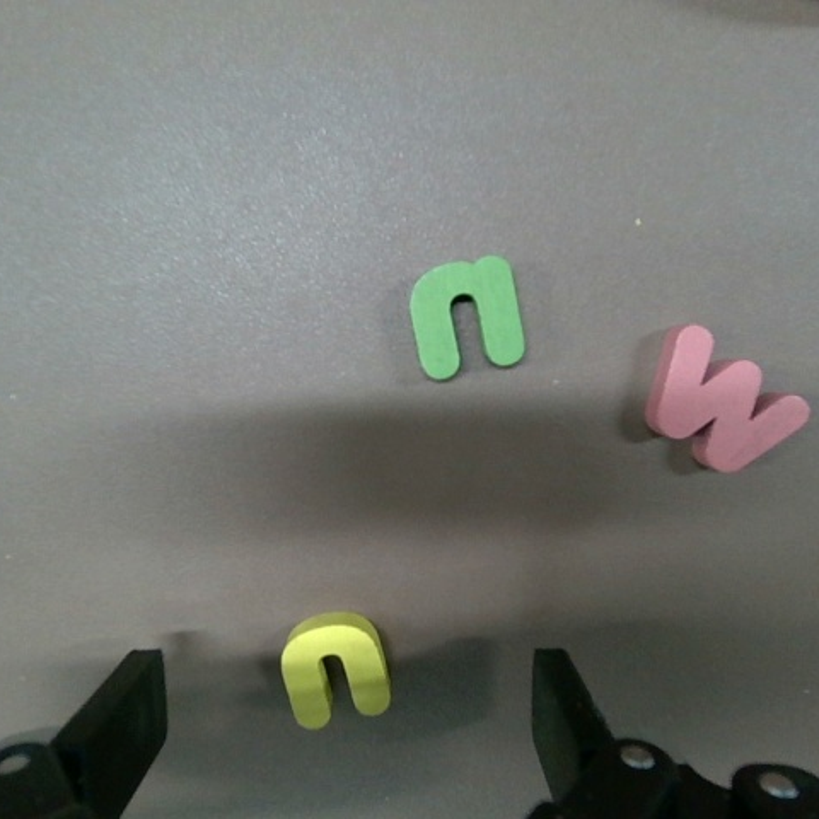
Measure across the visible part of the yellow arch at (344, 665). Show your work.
True size: about 2.4 cm
Edges: (283, 680), (383, 656)
Size in pixels = sqrt((383 - 283)^2 + (680 - 656)^2) = 103 px
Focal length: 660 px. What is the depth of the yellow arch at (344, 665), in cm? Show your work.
Depth = focal length * true size / size in pixels = 660 * 2.4 / 103 = 15.4 cm
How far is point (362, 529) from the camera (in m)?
0.157
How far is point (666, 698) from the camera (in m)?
0.163
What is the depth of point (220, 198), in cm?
14.7
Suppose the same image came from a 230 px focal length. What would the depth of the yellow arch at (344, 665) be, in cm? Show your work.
Depth = focal length * true size / size in pixels = 230 * 2.4 / 103 = 5.4 cm
